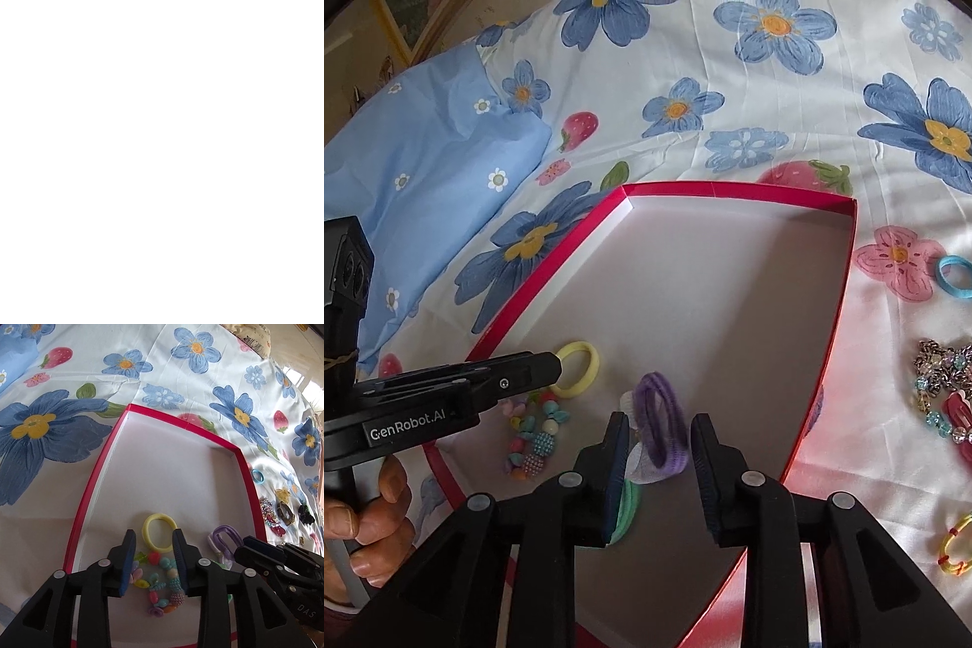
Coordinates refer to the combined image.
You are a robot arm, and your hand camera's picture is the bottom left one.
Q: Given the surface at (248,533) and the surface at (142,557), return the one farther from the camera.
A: the surface at (248,533)
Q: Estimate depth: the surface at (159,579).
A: 0.116 m
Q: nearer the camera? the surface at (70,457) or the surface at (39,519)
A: the surface at (39,519)
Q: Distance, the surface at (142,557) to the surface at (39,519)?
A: 0.108 m
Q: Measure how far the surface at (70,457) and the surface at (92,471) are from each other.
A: 0.064 m
